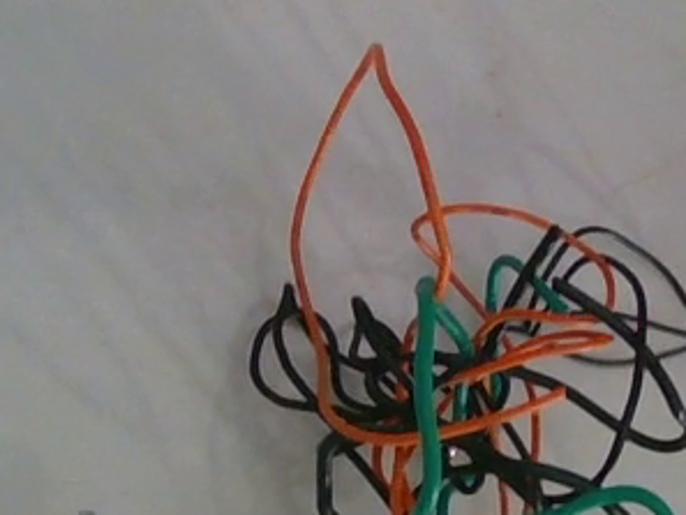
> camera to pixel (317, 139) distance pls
21.0 cm.
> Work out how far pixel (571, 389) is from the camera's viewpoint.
21.3 cm.
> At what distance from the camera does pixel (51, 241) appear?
18.5 cm.
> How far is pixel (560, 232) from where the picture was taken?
22.4 cm.
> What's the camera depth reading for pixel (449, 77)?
22.7 cm.
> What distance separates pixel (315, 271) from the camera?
20.2 cm.
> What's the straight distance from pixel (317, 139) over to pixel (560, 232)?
6.5 cm.
